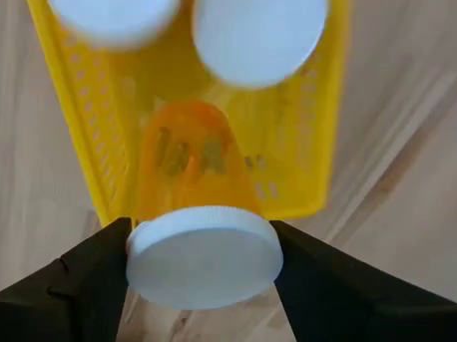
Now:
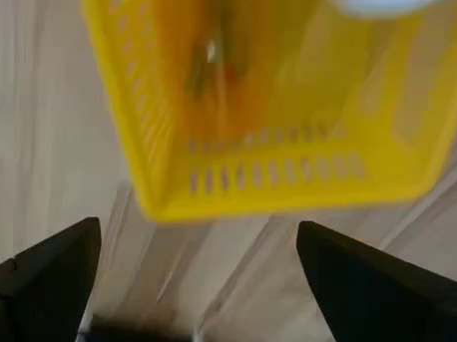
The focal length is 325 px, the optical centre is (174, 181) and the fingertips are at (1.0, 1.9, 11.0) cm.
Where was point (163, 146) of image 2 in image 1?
[121, 178]
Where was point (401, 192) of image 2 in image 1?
[304, 208]
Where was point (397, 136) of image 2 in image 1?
[299, 166]
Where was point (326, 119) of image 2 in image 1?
[251, 156]
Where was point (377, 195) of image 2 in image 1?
[288, 212]
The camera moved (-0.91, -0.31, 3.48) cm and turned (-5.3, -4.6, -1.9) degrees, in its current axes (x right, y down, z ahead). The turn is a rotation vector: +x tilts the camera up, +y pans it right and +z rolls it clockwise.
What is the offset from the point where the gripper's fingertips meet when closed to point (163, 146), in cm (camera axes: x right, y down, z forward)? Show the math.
In image 1: (121, 178)
Lens distortion: small
With the camera's turn undone = (121, 178) rotated by (5.3, 4.6, 1.9) degrees = (148, 147)
Shift in x = 148 - 163 = -15 px
Pixels from centre = 148 - 174 = -26 px
Depth = (focal length * move right - pixels from centre * move ahead) / shift = (325 * (-0.91) - (-26) * 3.48) / (-15) = (-295.75 - (-90.48)) / (-15) = -205.27 / (-15) = 13.7 cm
Right of the camera = (x - centre x) * depth / focal length = (163 - 174) * 13.7 / 325 = -0.5 cm
Down from the camera = (y - centre y) * depth / focal length = (146 - 181) * 13.7 / 325 = -1.5 cm
From the fingertips = (right, down, depth) - fingertips = (-0.5, -1.5, 13.7) - (1.0, 1.9, 11.0) = (-1.5, -3.4, 2.7) cm
Is that point where the fingertips would close? no
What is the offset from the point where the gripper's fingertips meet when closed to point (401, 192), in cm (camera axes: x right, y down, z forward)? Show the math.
In image 1: (304, 208)
Lens distortion: small
With the camera's turn undone = (304, 208) rotated by (5.3, 4.6, 1.9) degrees = (334, 183)
Shift in x = 334 - 401 = -67 px
Pixels from centre = 334 - 174 = 160 px
Depth = (focal length * move right - pixels from centre * move ahead) / shift = (325 * (-0.91) - 160 * 3.48) / (-67) = (-295.75 - 556.8) / (-67) = -852.55 / (-67) = 12.7 cm
Right of the camera = (x - centre x) * depth / focal length = (401 - 174) * 12.7 / 325 = 8.9 cm
Down from the camera = (y - centre y) * depth / focal length = (192 - 181) * 12.7 / 325 = 0.4 cm
From the fingertips = (right, down, depth) - fingertips = (8.9, 0.4, 12.7) - (1.0, 1.9, 11.0) = (7.9, -1.5, 1.7) cm
Is that point where the fingertips would close? no
